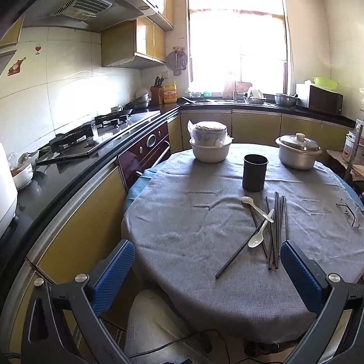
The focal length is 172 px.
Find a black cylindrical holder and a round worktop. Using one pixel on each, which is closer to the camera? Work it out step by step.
Black cylindrical holder: at (255, 172), depth: about 51.0 cm
Round worktop: at (178, 224), depth: about 44.1 cm
Compare the depths: 44.1 < 51.0
Closer to the camera: round worktop
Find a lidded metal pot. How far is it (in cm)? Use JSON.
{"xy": [298, 152], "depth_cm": 62.0}
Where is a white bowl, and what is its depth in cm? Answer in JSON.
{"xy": [209, 151], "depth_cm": 67.8}
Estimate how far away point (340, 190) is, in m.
0.538
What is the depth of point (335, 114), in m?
1.279
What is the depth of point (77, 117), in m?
0.814
